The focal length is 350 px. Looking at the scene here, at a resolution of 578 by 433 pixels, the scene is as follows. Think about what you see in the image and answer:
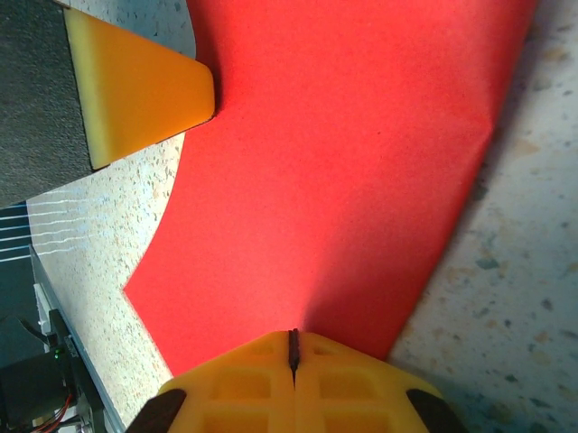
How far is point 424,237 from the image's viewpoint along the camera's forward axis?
0.065 meters

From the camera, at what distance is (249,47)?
0.091 m

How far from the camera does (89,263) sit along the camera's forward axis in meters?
0.278

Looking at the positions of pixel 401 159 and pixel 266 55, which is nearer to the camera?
pixel 401 159

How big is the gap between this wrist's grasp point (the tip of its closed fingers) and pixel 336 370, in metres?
0.025

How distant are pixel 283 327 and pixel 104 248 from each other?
18.6 centimetres

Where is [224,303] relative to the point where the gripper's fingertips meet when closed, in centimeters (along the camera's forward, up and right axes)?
(2.7, 0.6, -2.4)

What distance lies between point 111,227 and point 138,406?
12.2 centimetres

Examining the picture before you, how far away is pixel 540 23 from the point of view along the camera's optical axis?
1.89 inches

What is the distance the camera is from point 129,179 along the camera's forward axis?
0.593 ft

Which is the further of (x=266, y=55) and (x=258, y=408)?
(x=266, y=55)

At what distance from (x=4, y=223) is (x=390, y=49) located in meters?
0.706

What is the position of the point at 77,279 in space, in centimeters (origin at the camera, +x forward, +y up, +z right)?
(33.1, -5.6, -20.1)

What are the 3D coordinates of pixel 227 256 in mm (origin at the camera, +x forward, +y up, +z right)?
(114, -12, -20)

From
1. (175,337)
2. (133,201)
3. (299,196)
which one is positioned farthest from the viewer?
(133,201)

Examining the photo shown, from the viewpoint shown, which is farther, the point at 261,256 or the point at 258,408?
the point at 261,256

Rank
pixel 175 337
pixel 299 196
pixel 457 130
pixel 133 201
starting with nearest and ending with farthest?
1. pixel 457 130
2. pixel 299 196
3. pixel 175 337
4. pixel 133 201

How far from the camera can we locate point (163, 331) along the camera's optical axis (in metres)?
0.168

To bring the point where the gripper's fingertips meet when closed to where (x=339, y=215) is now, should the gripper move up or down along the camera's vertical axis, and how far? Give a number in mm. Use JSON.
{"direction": "up", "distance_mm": 36}

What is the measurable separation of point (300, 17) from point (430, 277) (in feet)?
0.201

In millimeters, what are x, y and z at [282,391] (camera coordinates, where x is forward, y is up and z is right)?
(62, -30, -1)

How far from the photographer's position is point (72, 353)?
387 millimetres

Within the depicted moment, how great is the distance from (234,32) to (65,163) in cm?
5.4

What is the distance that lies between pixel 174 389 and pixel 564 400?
6.3cm

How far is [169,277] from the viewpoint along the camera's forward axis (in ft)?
0.491

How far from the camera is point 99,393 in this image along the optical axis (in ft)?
1.101

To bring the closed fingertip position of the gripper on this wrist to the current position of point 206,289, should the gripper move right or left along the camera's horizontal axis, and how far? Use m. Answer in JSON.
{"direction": "left", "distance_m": 0.032}
